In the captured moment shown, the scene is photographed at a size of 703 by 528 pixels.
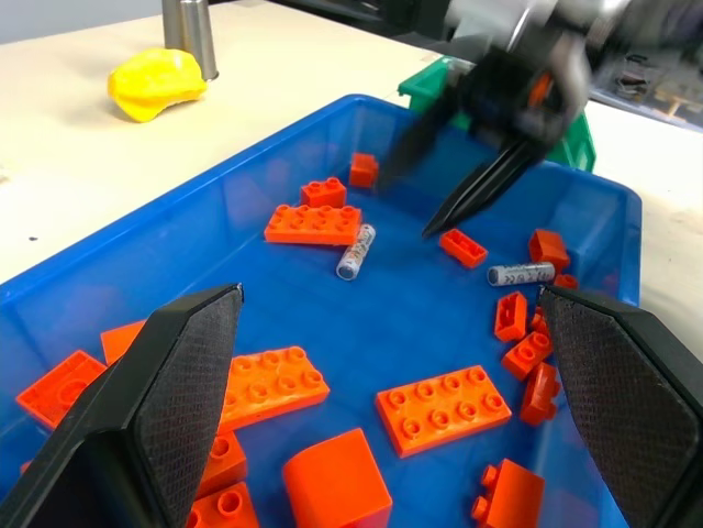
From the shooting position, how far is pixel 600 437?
77 millimetres

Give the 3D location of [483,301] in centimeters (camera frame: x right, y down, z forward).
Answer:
(8.4, 2.3, 27.5)

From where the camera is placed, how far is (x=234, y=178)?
0.250m

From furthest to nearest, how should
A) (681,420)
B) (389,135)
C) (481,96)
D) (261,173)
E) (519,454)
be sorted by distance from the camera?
(389,135) → (261,173) → (481,96) → (519,454) → (681,420)

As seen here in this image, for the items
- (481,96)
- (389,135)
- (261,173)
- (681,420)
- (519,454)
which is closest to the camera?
(681,420)

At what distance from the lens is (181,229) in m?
0.227

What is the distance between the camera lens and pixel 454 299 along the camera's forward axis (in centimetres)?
27.4

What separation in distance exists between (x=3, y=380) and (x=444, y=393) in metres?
0.188

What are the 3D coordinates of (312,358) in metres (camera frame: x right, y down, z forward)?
(-0.021, 0.048, 0.226)

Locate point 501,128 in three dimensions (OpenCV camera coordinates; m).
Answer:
(0.084, -0.078, 0.242)

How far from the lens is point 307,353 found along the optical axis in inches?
8.92

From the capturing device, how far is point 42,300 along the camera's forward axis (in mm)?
171

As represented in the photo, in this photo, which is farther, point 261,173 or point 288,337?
point 261,173

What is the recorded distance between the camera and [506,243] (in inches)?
12.83

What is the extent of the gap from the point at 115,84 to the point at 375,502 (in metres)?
0.391

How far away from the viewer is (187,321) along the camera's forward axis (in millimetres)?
73

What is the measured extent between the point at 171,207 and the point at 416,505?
0.586 ft

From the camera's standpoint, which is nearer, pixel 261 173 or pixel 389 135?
pixel 261 173

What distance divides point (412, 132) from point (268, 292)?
0.129 metres

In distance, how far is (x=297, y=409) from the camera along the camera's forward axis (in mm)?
202

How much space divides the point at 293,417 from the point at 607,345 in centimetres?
15.5

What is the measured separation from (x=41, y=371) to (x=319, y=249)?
16.5 cm

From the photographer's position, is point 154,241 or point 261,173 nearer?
point 154,241
